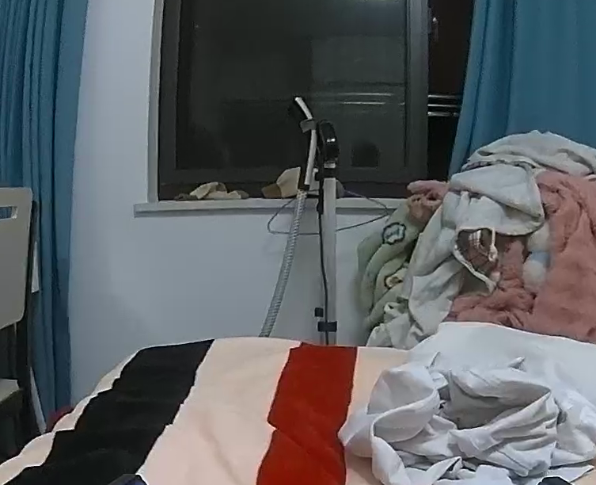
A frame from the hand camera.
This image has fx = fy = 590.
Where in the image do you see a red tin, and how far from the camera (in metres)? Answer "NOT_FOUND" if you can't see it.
NOT_FOUND
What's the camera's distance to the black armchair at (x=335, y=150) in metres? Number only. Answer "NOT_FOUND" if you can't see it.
NOT_FOUND
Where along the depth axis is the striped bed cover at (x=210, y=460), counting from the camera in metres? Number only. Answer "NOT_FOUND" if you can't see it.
0.49
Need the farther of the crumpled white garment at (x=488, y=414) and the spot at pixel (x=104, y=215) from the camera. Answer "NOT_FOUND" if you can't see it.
spot at pixel (x=104, y=215)
